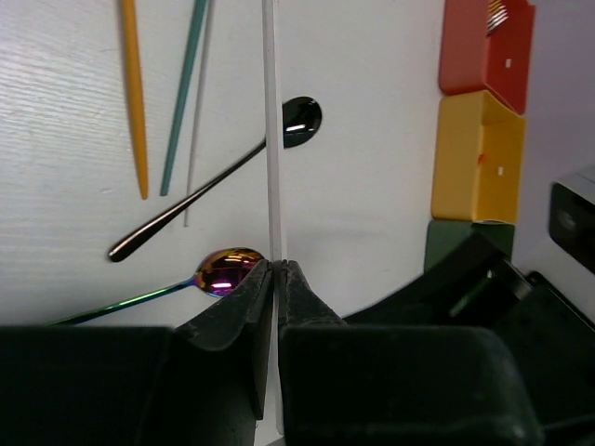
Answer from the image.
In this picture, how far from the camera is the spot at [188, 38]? 0.251 m
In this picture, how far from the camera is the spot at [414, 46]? 0.467 m
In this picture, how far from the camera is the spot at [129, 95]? 0.226 m
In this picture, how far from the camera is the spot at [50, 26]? 0.195 m
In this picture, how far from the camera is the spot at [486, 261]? 0.197 m
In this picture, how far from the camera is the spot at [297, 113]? 0.306 m
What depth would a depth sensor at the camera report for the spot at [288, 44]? 0.316 m
